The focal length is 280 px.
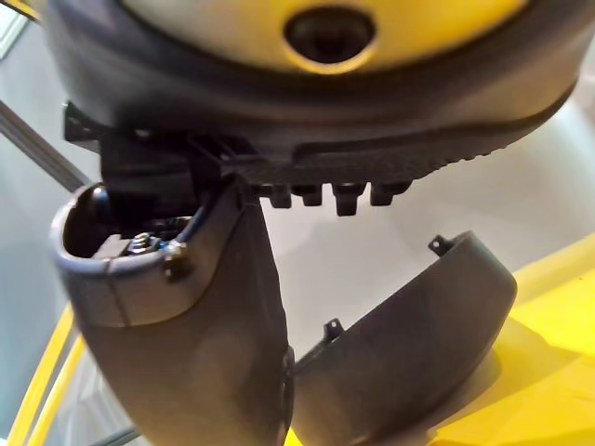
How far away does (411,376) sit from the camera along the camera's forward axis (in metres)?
0.121

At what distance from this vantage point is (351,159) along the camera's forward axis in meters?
0.062

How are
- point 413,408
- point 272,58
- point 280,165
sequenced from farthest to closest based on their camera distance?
point 413,408
point 280,165
point 272,58

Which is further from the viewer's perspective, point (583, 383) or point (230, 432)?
point (583, 383)

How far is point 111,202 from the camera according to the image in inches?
2.40

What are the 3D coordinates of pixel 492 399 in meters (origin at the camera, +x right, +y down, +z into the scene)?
(0.096, 0.087, 0.142)

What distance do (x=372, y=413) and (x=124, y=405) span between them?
91mm

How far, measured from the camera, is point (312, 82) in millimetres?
47

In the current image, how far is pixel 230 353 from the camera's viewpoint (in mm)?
63

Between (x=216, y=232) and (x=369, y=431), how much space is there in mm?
103

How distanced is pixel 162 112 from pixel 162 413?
0.214 feet

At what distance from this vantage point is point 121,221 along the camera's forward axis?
6.2 centimetres

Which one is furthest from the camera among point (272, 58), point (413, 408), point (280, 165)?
point (413, 408)

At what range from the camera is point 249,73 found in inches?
1.82

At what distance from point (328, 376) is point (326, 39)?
0.118 m

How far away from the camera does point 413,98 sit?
48 millimetres

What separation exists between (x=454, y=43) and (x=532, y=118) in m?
0.027

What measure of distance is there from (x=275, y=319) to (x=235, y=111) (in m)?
0.056

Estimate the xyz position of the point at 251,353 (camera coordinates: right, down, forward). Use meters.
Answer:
(-0.013, 0.031, 0.069)

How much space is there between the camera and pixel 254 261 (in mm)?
70

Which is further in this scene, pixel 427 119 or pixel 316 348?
pixel 316 348

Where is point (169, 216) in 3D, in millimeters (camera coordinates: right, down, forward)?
(-28, -2, 60)

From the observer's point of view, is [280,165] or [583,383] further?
[583,383]
